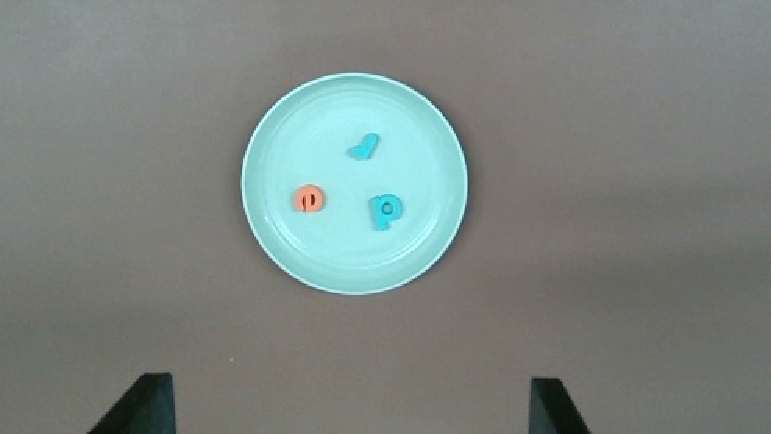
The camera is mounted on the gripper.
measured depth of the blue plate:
55 cm.
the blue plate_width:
20 cm.
